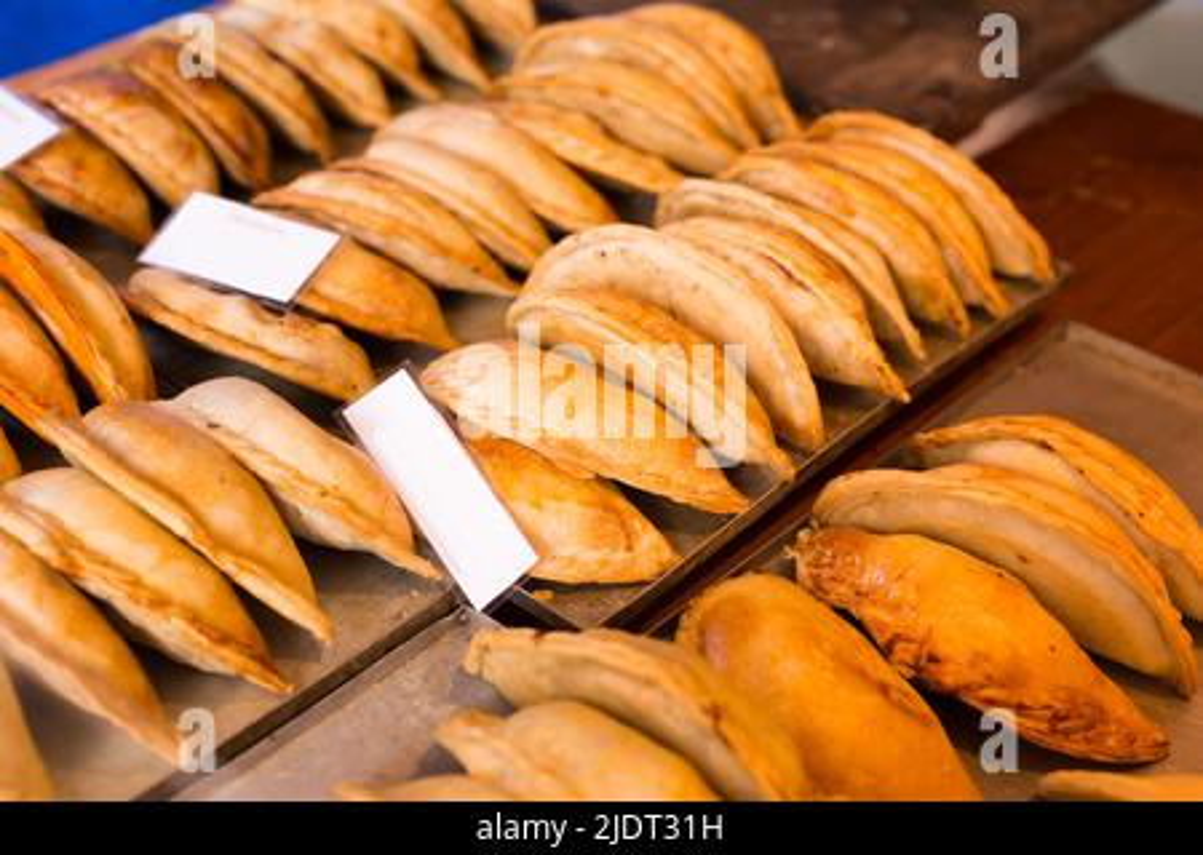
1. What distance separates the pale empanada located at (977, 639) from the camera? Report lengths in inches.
Relative to the camera, the pale empanada located at (977, 639) sits at a depth of 28.8 in.
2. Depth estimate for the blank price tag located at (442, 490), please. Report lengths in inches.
From the viewpoint of this photo, the blank price tag located at (442, 490) is 31.2 in away.
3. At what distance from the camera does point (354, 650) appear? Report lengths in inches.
The depth of point (354, 650) is 29.6 in.
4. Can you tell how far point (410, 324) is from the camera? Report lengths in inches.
The distance between the lens and point (410, 324) is 34.9 in.
